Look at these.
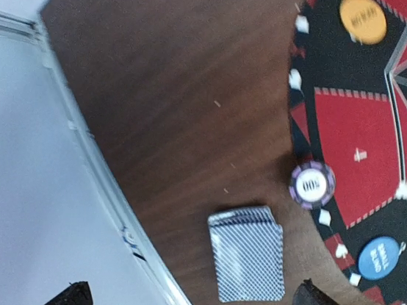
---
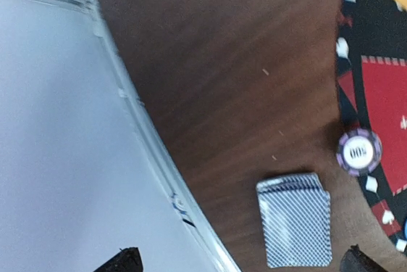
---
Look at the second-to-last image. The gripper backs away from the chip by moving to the left.
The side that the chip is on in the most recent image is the right.
